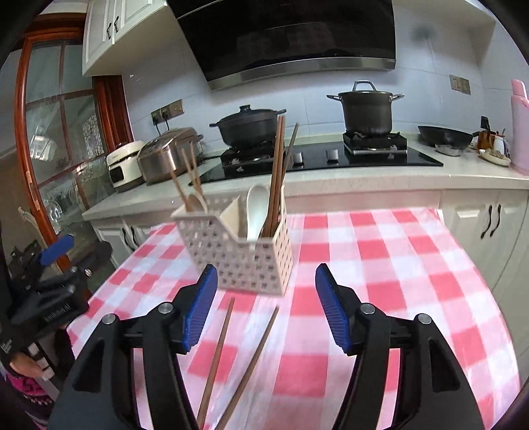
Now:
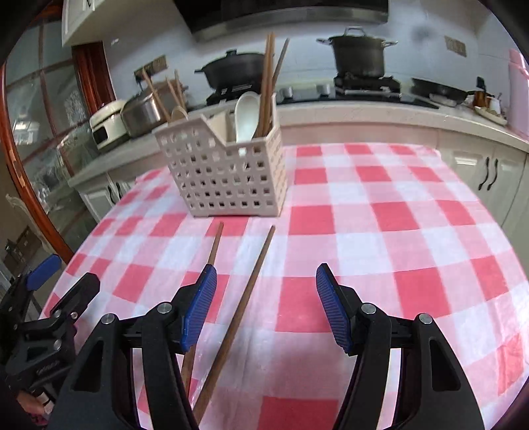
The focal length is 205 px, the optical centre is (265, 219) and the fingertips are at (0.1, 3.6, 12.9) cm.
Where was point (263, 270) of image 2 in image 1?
[267, 346]
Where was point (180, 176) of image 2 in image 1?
[196, 255]
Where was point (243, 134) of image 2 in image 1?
[253, 221]
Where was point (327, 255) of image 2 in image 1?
[324, 335]
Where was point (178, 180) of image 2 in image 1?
[194, 257]
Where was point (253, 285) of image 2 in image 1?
[258, 357]
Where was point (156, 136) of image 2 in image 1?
[174, 220]
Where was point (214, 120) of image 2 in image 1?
[227, 211]
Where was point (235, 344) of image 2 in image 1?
[241, 403]
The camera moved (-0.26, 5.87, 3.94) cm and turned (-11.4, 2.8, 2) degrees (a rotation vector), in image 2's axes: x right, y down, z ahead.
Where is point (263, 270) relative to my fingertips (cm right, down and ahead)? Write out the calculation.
Match in image 1: (267, 346)
Lens distortion: too large to triangulate
Depth by eye ≈ 20.7 cm
Right of the camera ≈ -0.3 cm
Down from the camera ≈ 5.4 cm
From the fingertips = (right, down, depth) - fingertips = (-0.3, 5.4, 20.7) - (0.1, 3.6, 12.9) = (-0.4, 1.8, 7.8) cm
Between the fingers? no
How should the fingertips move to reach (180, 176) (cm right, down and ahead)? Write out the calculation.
Match in image 1: (196, 255)
Lens distortion: too large to triangulate
Depth by eye ≈ 26.1 cm
Right of the camera ≈ -11.8 cm
Down from the camera ≈ -5.9 cm
From the fingertips = (right, down, depth) - fingertips = (-11.8, -5.9, 26.1) - (0.1, 3.6, 12.9) = (-11.9, -9.5, 13.2) cm
Between the fingers? no
